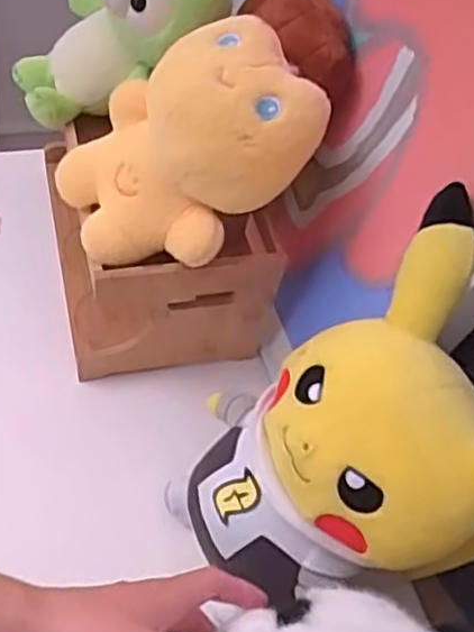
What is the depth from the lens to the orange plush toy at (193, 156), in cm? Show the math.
Opposite edges: (83, 248), (285, 56)
Physical size across the view ≈ 24.8 cm
Size in the image = √((285 - 83)² + (248 - 56)²) = 279 px
Focal length ≈ 720 px
Distance from the camera = focal length × physical size / size in the image = 720 × 24.8 / 279 = 64.0 cm
